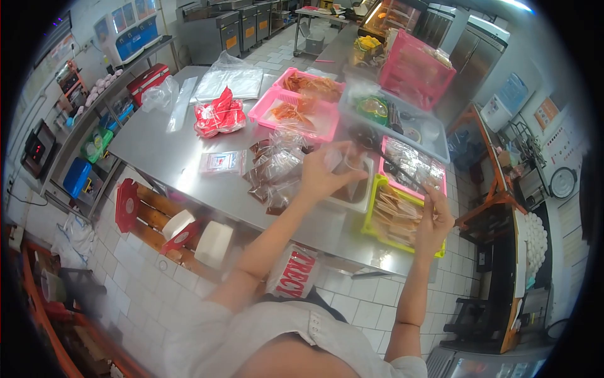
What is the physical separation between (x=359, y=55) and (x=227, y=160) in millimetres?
1133

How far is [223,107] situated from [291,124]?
0.845 ft

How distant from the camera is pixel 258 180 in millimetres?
556

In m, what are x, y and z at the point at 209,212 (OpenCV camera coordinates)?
(-0.438, 0.082, 0.878)

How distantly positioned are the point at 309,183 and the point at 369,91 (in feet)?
1.907

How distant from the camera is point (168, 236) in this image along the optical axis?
0.753 meters

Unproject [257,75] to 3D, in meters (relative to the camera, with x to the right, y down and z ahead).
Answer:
(-0.192, -0.556, 0.767)

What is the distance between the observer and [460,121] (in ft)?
4.593

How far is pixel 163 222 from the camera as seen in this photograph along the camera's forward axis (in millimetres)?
827

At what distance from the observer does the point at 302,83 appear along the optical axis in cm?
73.6

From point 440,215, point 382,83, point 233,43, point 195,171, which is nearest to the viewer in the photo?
point 440,215

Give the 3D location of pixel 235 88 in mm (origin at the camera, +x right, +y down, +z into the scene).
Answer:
(-287, -486, 750)

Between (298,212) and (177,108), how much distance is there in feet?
2.384

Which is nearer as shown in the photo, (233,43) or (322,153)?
(322,153)

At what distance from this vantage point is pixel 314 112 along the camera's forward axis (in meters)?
0.691

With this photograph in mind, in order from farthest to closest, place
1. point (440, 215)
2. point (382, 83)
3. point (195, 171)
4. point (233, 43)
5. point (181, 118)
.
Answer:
1. point (233, 43)
2. point (382, 83)
3. point (181, 118)
4. point (195, 171)
5. point (440, 215)

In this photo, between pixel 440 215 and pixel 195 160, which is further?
pixel 195 160

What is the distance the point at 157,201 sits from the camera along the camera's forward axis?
34.04 inches

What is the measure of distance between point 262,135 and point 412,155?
549mm

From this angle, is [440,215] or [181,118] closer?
[440,215]

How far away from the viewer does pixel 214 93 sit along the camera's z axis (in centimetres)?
71.5

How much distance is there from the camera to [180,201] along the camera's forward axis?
0.984 metres

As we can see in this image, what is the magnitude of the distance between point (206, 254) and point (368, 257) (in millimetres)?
619
